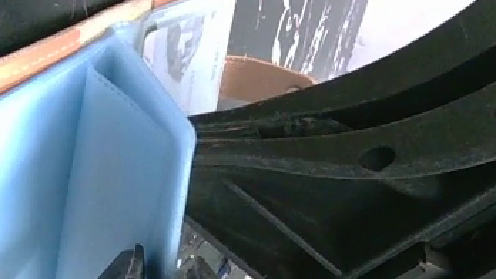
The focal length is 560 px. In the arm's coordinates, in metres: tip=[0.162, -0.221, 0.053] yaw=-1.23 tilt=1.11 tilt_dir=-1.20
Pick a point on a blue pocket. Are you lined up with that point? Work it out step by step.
Blue pocket: pixel (80, 204)
Spot straight below the gripper: (87, 232)
Error right in the picture ≈ 0.004 m
Error up in the picture ≈ 0.005 m
Picture right, in the arm's axes = (cos(yaw), sin(yaw)) = (cos(-1.23), sin(-1.23)) = (0.334, -0.942)
Picture up, in the arm's axes = (-sin(yaw), cos(yaw)) = (0.942, 0.334)
Move = error right × picture right + error up × picture up = 0.004 × (0.334, -0.942) + 0.005 × (0.942, 0.334) = (0.006, -0.002) m
Target = tip + move = (0.162, -0.221) + (0.006, -0.002) = (0.168, -0.223) m
Length of the move = √(0.006² + (-0.002)²) = 0.006 m
Lined up (within 0.02 m)? 0.006 < 0.02, so yes
